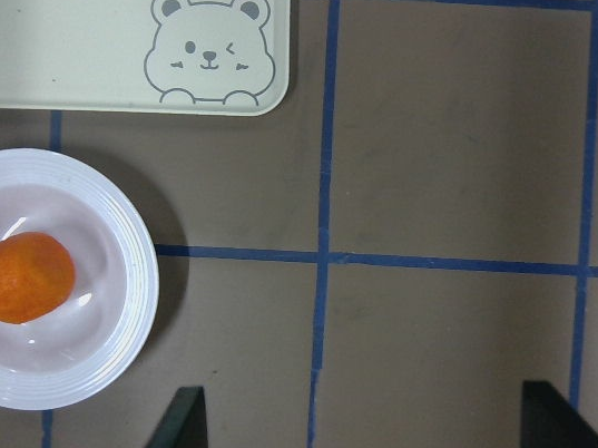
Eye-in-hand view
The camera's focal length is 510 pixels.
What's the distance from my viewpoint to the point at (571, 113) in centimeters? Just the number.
45.5
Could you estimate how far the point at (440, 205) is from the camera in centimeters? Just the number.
46.6
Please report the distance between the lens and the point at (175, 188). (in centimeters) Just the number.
47.5
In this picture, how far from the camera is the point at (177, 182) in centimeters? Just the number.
47.4
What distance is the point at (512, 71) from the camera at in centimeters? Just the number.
45.4
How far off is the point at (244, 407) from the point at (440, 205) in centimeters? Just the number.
26.0
